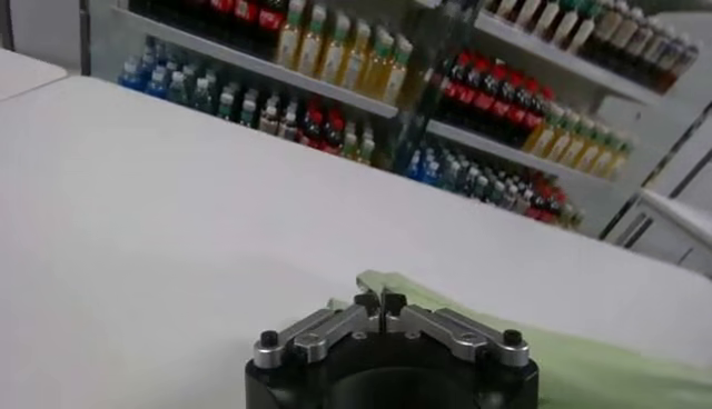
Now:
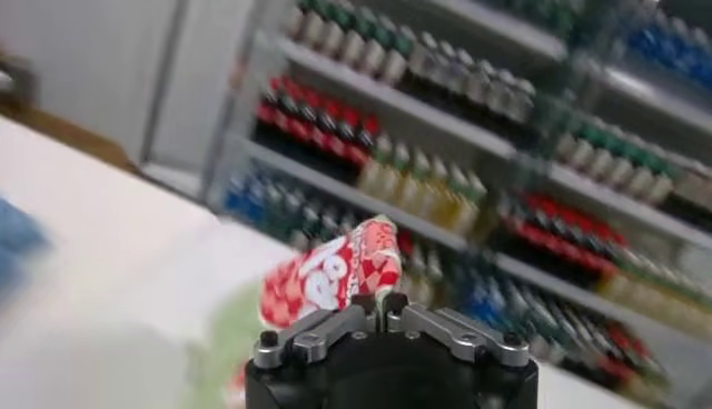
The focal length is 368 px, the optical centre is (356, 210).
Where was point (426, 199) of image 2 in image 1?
[351, 66]
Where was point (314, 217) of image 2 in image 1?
[232, 101]
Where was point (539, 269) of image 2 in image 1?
[470, 130]
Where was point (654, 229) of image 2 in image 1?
[577, 82]
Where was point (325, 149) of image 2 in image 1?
[226, 12]
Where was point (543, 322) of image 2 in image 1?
[477, 184]
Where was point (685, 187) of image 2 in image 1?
[606, 27]
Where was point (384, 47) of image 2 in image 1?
out of view
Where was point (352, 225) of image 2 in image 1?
[276, 107]
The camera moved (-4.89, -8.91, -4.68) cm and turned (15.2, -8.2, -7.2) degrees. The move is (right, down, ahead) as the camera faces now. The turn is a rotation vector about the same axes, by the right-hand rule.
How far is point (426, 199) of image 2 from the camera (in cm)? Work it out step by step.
Same point in image 1: (351, 66)
Lens distortion: small
Without the rotation = (351, 66) rotated by (-15.2, 8.2, 7.2) degrees = (414, 173)
Shift in y = 173 - 199 = -26 px
Pixels from centre = 173 - 210 = -37 px
Depth = (focal length × move down - pixels from centre × move ahead) / shift = (368 × (-8.91) - (-37) × (-4.68)) / (-26) = (-3278.88 - 173.16) / (-26) = -3452.04 / (-26) = 132.8 cm
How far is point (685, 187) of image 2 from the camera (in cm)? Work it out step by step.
Same point in image 1: (606, 27)
Lens distortion: small
Without the rotation = (606, 27) rotated by (-15.2, 8.2, 7.2) degrees = (682, 159)
Shift in y = 159 - 187 = -28 px
Pixels from centre = 159 - 210 = -51 px
Depth = (focal length × move down - pixels from centre × move ahead) / shift = (368 × (-8.91) - (-51) × (-4.68)) / (-28) = (-3278.88 - 238.68) / (-28) = -3517.56 / (-28) = 125.6 cm
